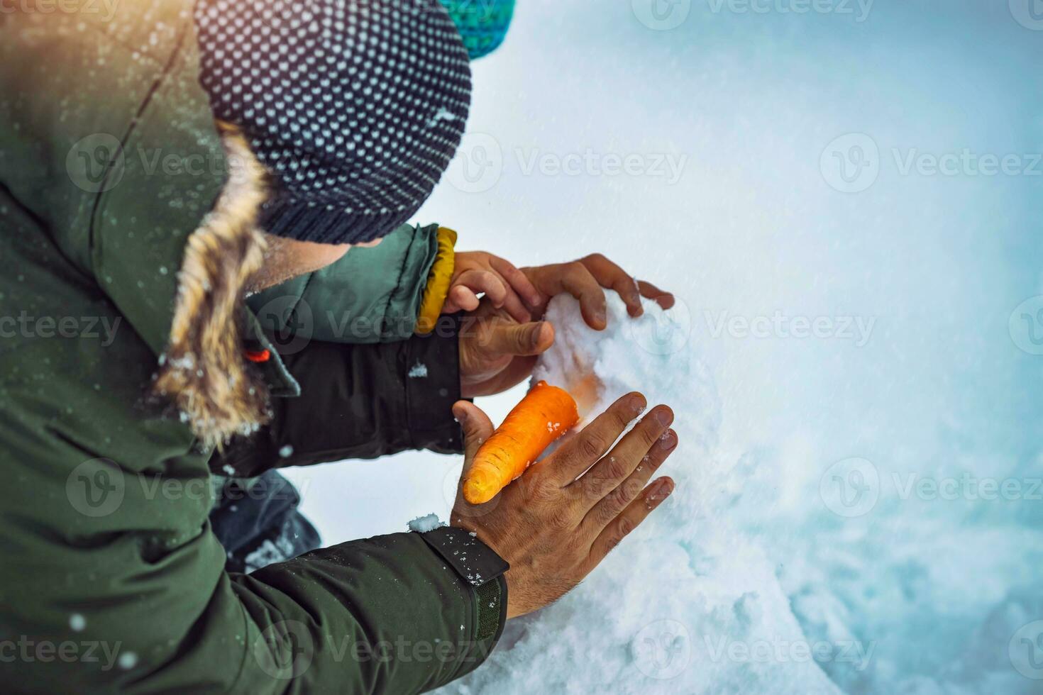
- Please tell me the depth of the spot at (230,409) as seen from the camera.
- 33.8 inches
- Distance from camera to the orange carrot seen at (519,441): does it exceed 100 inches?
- No
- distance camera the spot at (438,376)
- 49.8 inches
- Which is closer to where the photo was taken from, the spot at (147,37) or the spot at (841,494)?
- The spot at (147,37)
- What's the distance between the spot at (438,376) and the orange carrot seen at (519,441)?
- 9.4 inches
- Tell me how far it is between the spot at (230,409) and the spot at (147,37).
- 10.8 inches
